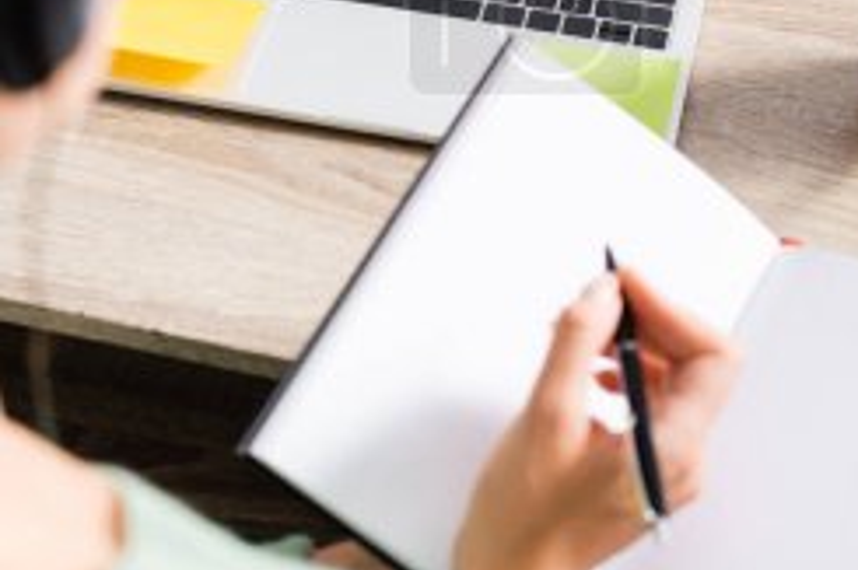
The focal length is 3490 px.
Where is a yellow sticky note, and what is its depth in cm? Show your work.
Pixel: (180, 29)
Edge pixels: (110, 40), (260, 19)
Size in the image = sqrt((260 - 110)**2 + (40 - 19)**2) = 151 px
Physical size ~ 7.7 cm
Distance = focal length * physical size / size in the image = 3490 * 7.7 / 151 = 178.0 cm
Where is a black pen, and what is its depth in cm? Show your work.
Pixel: (639, 414)
Edge pixels: (607, 246), (660, 533)
Size in the image = sqrt((660 - 607)**2 + (533 - 246)**2) = 292 px
Physical size ~ 12.5 cm
Distance = focal length * physical size / size in the image = 3490 * 12.5 / 292 = 149.4 cm
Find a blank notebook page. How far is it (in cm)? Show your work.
Pixel: (488, 302)
Edge pixels: (306, 491), (649, 134)
Size in the image = sqrt((649 - 306)**2 + (491 - 134)**2) = 495 px
Physical size ~ 22.3 cm
Distance = focal length * physical size / size in the image = 3490 * 22.3 / 495 = 157.2 cm
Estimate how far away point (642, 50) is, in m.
1.774
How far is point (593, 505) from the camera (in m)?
1.486
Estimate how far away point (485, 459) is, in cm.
152.4
